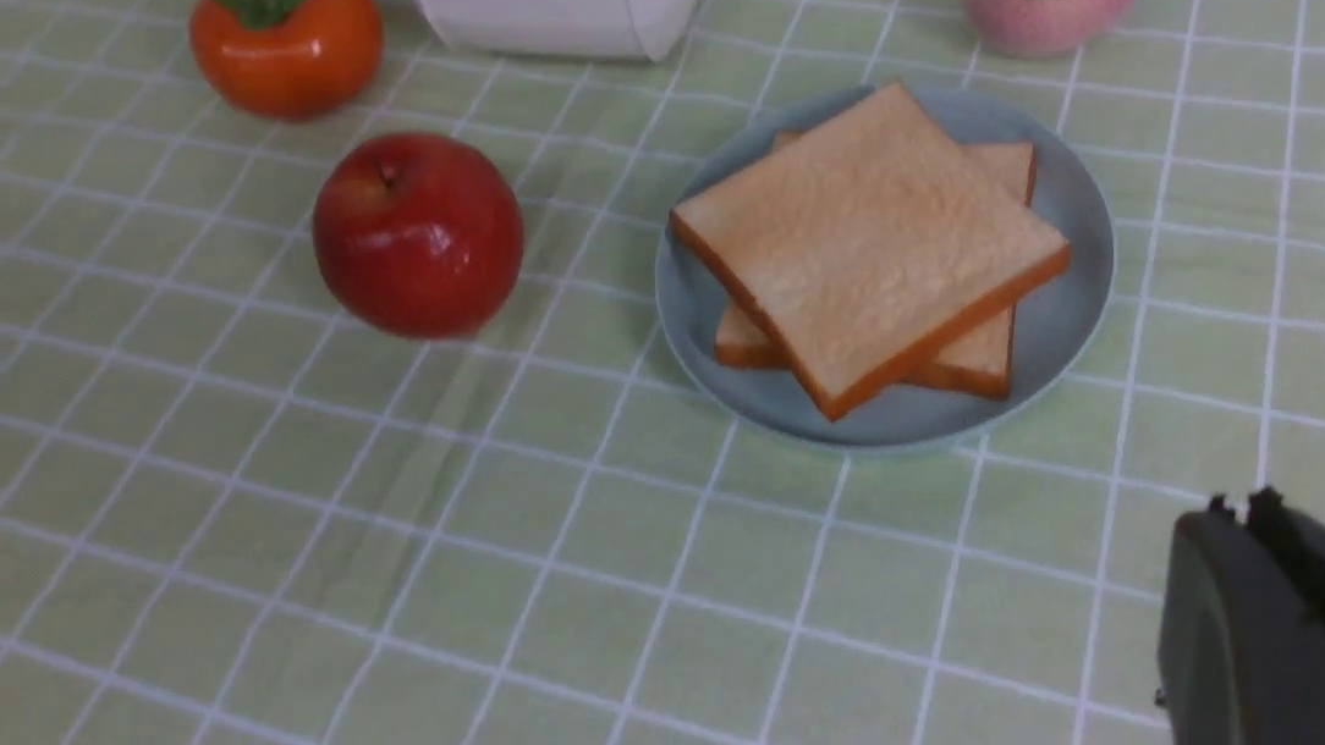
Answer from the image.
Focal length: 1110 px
Is the bread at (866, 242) too wide for fingers limited to a 0.25 meters opening? Write 1 for yes and 0 for no. 0
the move from the bread at (866, 242) to the plate at (910, 419) in camera left/right, up/down, forward/back? right 0.016 meters / down 0.068 meters / back 0.013 meters
